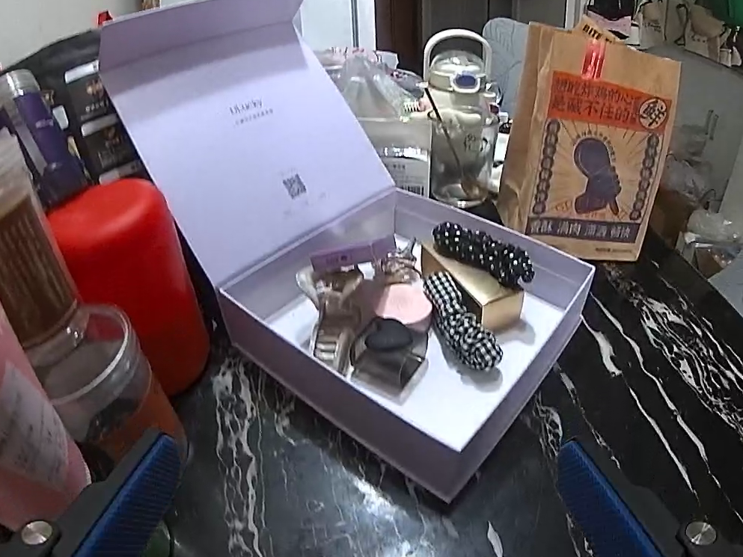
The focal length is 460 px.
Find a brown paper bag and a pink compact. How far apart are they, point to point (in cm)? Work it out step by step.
Brown paper bag: pixel (592, 121), depth ≈ 36.9 cm
Pink compact: pixel (402, 303), depth ≈ 37.8 cm
Gap across the image ≈ 25.0 cm
Depth gap = 37.8 − 36.9 = 0.9 cm
Straight-line distance = √(gap across the image² + depth gap²) = √(25.0² + 0.9²) = 25.0 cm
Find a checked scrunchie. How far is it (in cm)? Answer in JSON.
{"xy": [460, 330], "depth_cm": 33.9}
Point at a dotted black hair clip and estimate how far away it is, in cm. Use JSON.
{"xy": [506, 263], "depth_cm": 35.9}
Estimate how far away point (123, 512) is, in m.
0.078
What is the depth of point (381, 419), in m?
0.270
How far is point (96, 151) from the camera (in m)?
0.334
